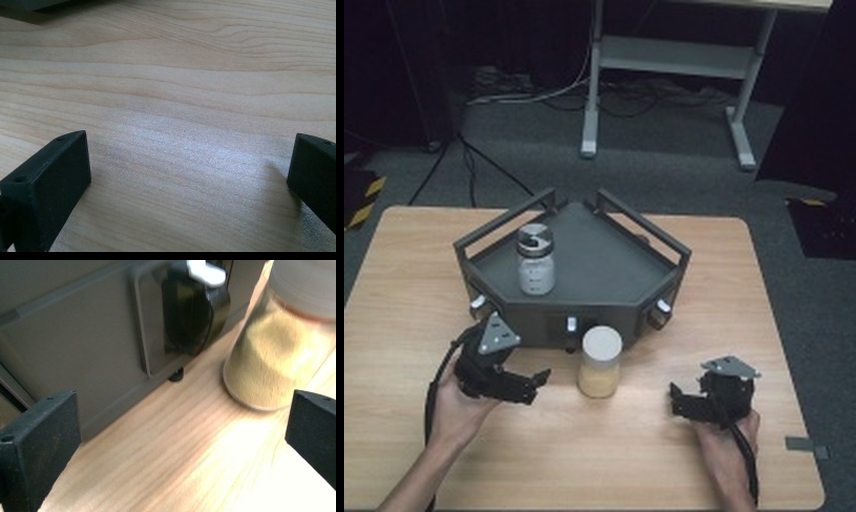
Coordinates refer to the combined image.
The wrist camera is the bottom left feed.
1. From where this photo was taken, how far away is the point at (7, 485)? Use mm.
Somewhere near 60mm.
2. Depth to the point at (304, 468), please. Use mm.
It's roughly 210mm from the lens.
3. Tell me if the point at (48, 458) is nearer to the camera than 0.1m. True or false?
true
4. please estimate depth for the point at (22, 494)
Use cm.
Maybe 6.1cm.
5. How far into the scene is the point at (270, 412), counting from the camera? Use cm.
Looks like 24.0cm.
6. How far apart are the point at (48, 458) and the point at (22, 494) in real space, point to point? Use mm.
They're about 13mm apart.
